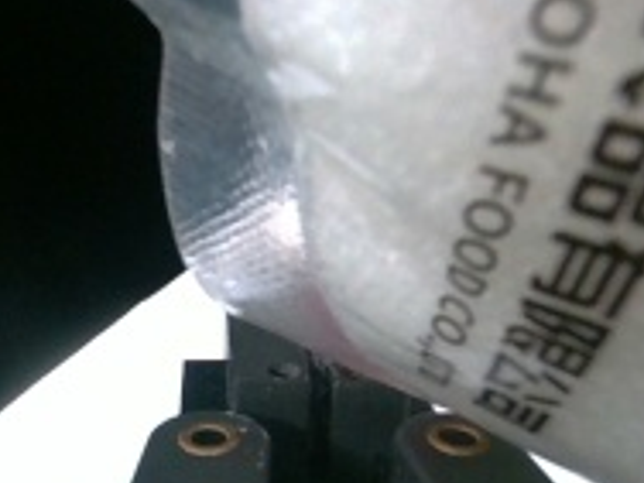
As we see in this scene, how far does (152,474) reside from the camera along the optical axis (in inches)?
2.60

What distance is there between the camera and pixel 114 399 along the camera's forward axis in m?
0.374

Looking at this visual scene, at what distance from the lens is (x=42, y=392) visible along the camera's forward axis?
40.2 cm

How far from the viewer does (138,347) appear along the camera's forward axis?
401mm

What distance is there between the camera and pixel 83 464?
1.129ft

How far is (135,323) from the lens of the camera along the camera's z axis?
419 mm

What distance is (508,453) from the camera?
2.90 inches
